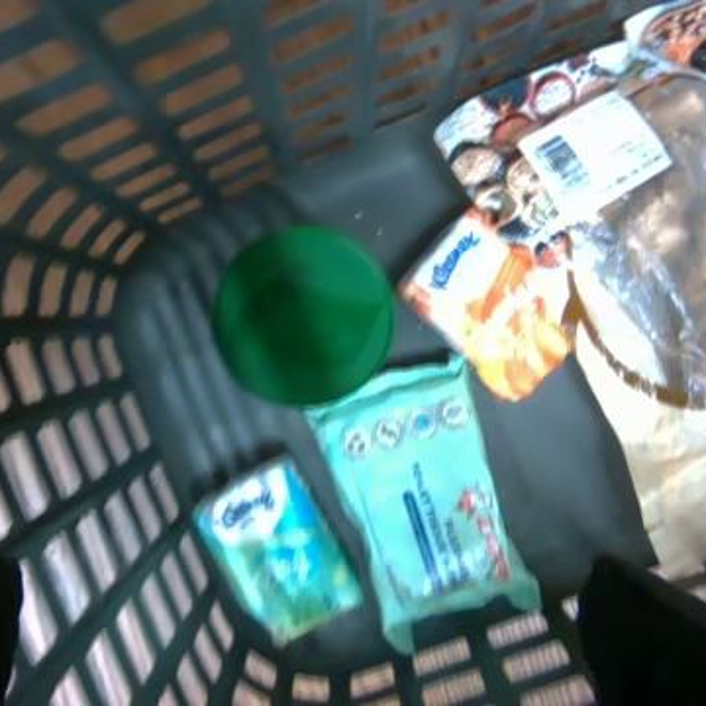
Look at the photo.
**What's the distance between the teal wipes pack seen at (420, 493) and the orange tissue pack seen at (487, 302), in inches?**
approx. 3.5in

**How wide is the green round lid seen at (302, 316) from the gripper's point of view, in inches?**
approx. 2.5in

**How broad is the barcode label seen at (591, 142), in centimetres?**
approx. 5.0cm

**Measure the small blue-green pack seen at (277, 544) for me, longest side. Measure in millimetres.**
approx. 76mm

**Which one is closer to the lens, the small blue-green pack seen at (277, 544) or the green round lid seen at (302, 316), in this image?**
the green round lid

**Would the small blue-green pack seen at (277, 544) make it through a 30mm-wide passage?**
no

